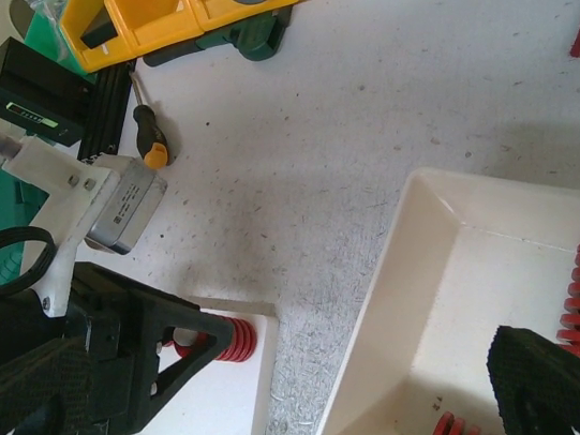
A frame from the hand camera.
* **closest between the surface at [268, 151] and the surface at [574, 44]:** surface at [574, 44]
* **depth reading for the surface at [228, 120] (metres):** 0.402
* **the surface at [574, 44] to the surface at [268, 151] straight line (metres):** 0.222
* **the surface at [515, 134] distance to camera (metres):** 0.250
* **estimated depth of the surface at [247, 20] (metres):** 0.395
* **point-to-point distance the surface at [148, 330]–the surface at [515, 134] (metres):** 0.233
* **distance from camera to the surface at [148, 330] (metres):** 0.200
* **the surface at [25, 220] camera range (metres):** 0.506
